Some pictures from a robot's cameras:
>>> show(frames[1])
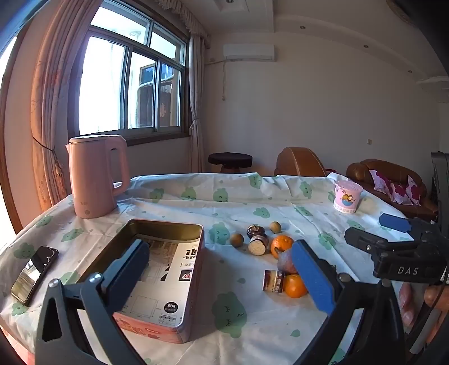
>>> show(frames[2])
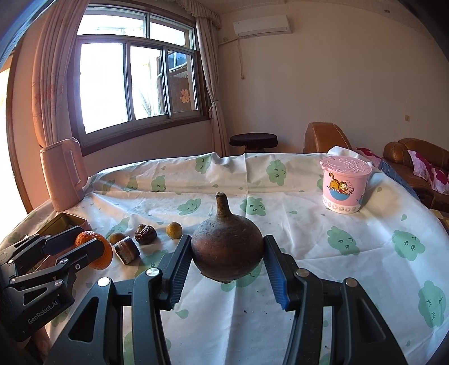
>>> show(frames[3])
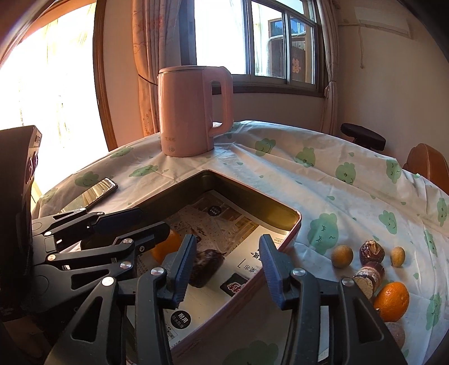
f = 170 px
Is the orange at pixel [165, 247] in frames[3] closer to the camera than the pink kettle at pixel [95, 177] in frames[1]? Yes.
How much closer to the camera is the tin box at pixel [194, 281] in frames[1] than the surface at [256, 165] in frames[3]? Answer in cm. 14 cm.
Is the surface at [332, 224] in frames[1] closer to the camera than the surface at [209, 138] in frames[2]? Yes.
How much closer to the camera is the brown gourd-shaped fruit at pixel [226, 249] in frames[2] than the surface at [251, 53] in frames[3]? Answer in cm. 97 cm.
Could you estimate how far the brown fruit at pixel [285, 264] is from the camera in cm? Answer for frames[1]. 22 cm.
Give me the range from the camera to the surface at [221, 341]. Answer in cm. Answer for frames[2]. 10 cm.
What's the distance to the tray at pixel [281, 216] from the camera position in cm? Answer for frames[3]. 19 cm.
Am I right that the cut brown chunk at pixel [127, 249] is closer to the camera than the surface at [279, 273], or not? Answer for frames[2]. No.
